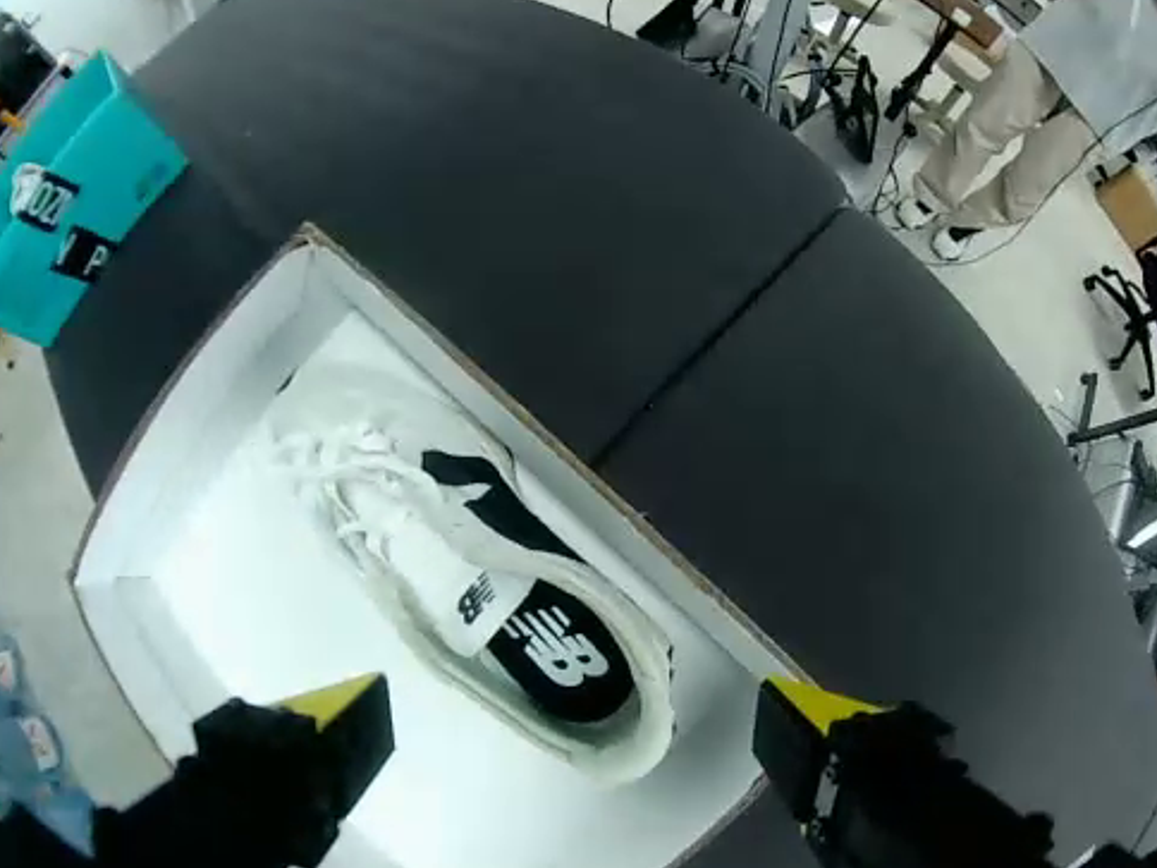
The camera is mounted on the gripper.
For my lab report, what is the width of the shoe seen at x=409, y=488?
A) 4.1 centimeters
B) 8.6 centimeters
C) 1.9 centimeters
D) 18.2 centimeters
B
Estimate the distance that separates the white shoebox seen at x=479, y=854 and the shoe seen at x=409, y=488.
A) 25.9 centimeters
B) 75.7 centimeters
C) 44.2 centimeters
A
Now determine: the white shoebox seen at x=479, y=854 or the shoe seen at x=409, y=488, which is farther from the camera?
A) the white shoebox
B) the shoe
A
